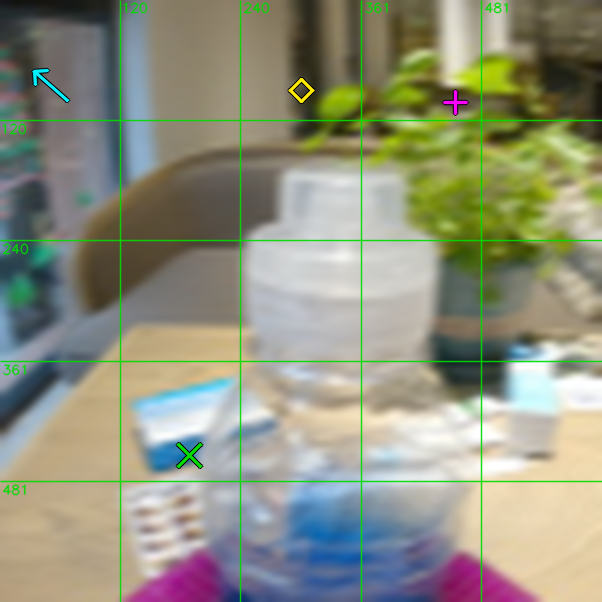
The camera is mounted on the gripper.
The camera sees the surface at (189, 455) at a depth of 1.3 ft.
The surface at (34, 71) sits 4.1 ft from the camera.
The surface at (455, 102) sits 14.5 ft from the camera.
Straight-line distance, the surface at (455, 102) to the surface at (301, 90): 4.6 ft.
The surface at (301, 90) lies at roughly 13.2 ft from the camera.
